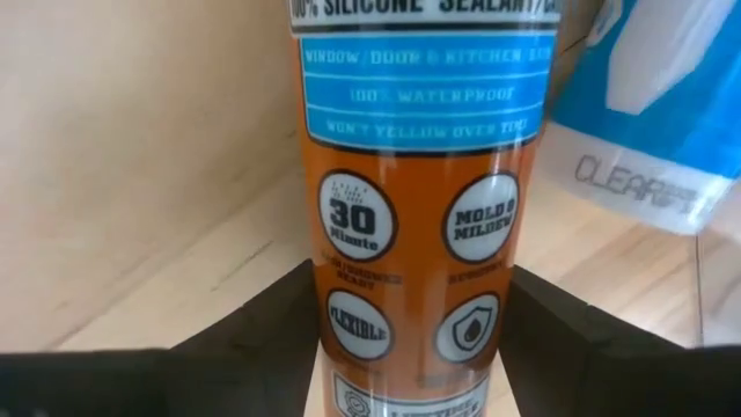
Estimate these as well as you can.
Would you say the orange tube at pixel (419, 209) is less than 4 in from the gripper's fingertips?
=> Yes
